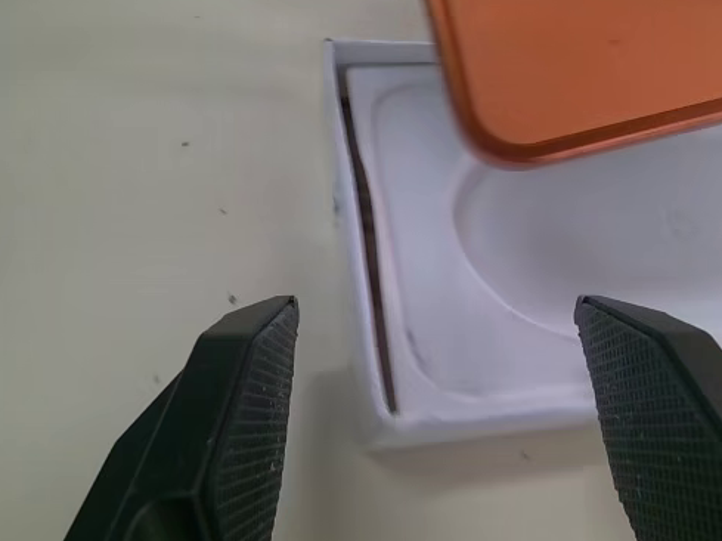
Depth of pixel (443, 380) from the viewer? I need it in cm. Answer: 11.8
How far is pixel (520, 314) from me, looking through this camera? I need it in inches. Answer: 5.1
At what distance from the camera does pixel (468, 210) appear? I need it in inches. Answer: 5.6
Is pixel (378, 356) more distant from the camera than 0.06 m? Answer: Yes.
